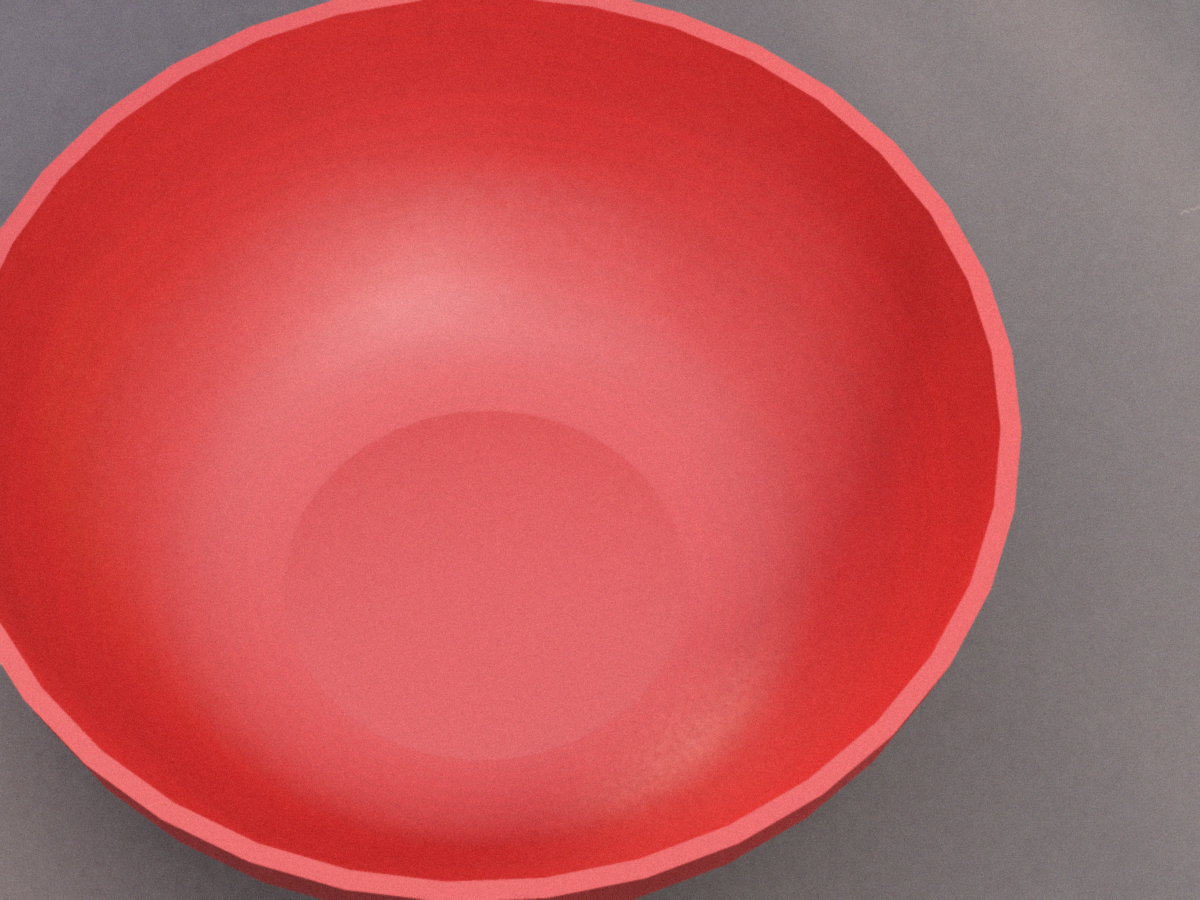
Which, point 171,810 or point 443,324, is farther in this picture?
point 443,324

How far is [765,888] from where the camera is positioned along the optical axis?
594mm

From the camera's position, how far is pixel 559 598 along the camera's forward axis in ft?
2.019

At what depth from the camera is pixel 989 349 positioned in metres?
0.580

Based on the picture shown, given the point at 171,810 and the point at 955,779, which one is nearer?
the point at 171,810

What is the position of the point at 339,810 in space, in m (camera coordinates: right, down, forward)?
(-0.039, 0.054, 0.590)

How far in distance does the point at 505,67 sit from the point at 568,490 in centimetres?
6.8

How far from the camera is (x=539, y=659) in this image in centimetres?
61.0

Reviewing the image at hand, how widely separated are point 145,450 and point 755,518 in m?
0.097

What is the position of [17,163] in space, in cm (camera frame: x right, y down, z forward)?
(-9.9, -4.9, 66.4)

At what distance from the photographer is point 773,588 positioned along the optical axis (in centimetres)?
61.3

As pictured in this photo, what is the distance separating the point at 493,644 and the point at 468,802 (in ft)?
0.093

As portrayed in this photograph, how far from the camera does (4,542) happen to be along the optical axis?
58.0 centimetres

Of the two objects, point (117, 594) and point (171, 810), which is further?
point (117, 594)

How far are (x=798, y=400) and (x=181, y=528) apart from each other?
0.327ft

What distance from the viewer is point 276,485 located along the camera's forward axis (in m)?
0.625

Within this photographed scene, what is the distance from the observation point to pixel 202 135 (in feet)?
2.017

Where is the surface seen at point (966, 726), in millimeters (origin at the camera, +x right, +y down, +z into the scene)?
(57, 43, 608)

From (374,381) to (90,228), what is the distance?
0.185 feet

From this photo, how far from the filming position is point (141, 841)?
1.959 feet

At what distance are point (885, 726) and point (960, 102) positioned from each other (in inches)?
6.34
